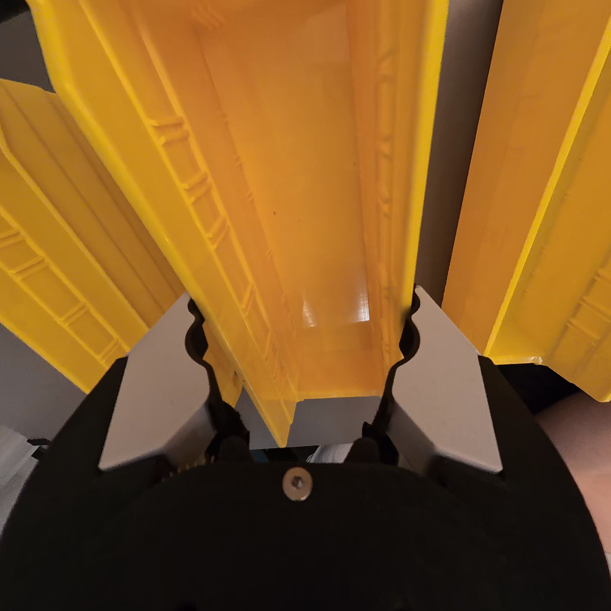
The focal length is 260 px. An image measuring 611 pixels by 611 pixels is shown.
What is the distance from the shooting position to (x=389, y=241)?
0.122 meters

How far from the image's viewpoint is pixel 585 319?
0.204 meters

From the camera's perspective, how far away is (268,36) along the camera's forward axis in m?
0.135

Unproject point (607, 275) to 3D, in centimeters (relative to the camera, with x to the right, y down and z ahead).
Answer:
(21.7, -2.1, 18.4)

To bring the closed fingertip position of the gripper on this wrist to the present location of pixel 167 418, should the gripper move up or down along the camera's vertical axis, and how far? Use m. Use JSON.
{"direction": "down", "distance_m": 0.044}

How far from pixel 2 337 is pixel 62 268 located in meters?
0.241

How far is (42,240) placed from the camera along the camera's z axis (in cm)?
20.9

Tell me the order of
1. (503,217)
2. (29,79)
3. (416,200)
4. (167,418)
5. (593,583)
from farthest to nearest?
(29,79)
(503,217)
(416,200)
(167,418)
(593,583)

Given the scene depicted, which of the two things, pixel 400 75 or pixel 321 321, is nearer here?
pixel 400 75

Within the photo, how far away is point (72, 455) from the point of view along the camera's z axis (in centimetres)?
5.9

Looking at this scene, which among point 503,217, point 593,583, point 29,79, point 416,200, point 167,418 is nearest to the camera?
point 593,583

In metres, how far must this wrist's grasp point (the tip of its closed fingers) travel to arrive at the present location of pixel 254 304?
0.045

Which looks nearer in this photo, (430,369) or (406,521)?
(406,521)

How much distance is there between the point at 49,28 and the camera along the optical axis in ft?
0.226

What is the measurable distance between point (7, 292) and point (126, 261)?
3.82 inches

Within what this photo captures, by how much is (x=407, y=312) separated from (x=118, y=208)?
0.660 feet

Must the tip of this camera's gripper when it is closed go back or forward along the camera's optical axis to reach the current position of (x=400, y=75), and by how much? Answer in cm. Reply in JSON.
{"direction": "back", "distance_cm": 6.9}

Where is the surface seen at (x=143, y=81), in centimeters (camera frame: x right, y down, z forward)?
(-6.1, -8.5, 9.7)

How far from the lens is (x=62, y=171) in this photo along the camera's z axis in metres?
0.145

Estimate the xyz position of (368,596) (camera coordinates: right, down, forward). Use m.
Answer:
(0.009, 0.043, 0.038)

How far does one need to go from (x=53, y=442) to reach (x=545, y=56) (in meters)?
0.228

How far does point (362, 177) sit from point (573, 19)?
0.098 metres

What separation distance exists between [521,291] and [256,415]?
0.395 m

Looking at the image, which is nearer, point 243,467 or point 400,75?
point 243,467

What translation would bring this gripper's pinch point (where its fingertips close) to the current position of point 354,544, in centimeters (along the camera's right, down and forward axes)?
(0.9, 5.4, -11.0)

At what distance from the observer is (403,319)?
0.405 ft

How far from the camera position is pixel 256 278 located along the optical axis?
0.606 feet
